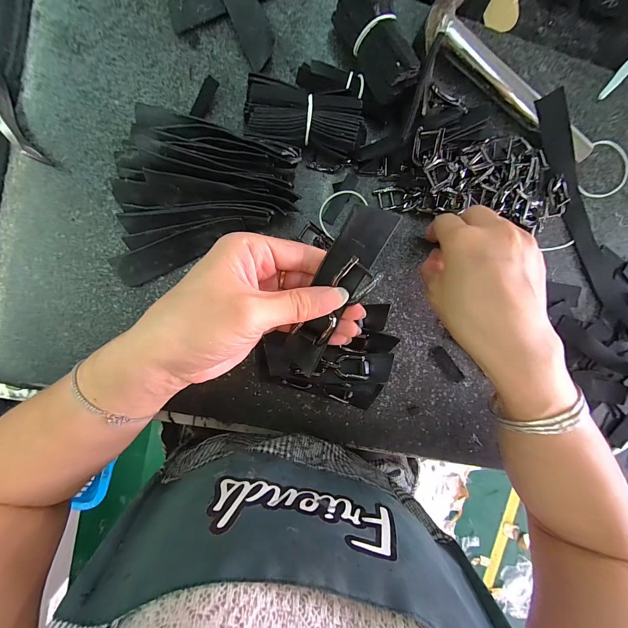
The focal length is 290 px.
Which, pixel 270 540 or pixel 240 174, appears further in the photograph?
pixel 240 174

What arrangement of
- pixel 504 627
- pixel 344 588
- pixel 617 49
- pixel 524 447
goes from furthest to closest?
pixel 617 49 > pixel 524 447 > pixel 504 627 > pixel 344 588

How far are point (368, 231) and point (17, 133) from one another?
0.287 meters

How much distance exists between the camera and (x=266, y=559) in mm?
142

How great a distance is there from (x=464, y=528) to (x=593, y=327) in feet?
3.816

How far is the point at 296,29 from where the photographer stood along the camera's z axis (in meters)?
0.249

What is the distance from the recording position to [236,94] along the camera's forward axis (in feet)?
0.824

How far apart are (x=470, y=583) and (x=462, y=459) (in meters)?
0.126

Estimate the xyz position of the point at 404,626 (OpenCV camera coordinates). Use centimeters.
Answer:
(4.4, 15.3, 14.4)

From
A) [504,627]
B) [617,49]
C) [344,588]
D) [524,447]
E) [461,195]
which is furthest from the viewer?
[617,49]

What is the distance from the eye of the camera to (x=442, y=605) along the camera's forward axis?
154mm

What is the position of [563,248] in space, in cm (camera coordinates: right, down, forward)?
(24.7, -6.4, 29.1)

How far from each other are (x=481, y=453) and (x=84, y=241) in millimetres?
429

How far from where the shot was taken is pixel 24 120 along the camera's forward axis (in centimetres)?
23.9

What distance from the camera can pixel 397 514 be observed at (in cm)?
20.1

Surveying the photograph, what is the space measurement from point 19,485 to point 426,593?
9.86 inches

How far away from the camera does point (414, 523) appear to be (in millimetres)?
208

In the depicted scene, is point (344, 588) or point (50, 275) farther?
point (50, 275)

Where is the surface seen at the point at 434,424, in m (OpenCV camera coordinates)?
(0.123, 0.113, 0.300)

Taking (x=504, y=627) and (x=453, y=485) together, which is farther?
(x=453, y=485)

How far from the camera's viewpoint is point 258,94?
0.222m

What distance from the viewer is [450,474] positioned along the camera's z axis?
1.076 metres

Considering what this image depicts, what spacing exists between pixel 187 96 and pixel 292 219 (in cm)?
13.2
